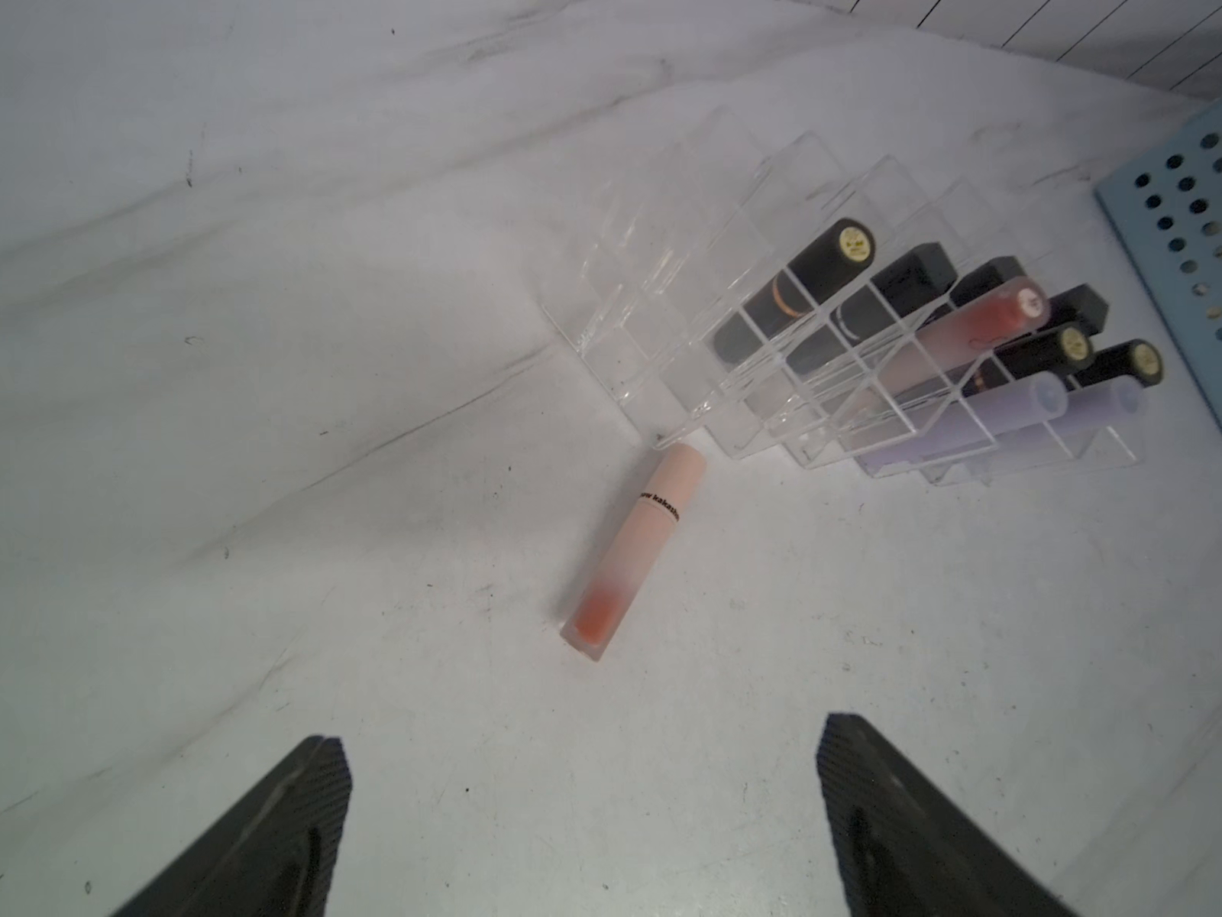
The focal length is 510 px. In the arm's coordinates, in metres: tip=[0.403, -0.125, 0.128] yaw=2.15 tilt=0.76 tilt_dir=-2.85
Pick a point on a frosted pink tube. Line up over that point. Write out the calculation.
Frosted pink tube: pixel (635, 548)
Where the gripper would land: (479, 676)
Error right in the picture ≈ 0.060 m
Error up in the picture ≈ 0.046 m
Picture right, in the arm's axes = (cos(yaw), sin(yaw)) = (cos(2.15), sin(2.15)) = (-0.547, 0.837)
Picture up, in the arm's axes = (-sin(yaw), cos(yaw)) = (-0.837, -0.547)
Move = error right × picture right + error up × picture up = 0.060 × (-0.547, 0.837) + 0.046 × (-0.837, -0.547) = (-0.071, 0.025) m
New position = tip + move = (0.403, -0.125) + (-0.071, 0.025) = (0.332, -0.100) m
Length of the move = √((-0.071)² + 0.025²) = 0.075 m
Already lined up (within 0.02 m)? 0.075 ≥ 0.02, so no
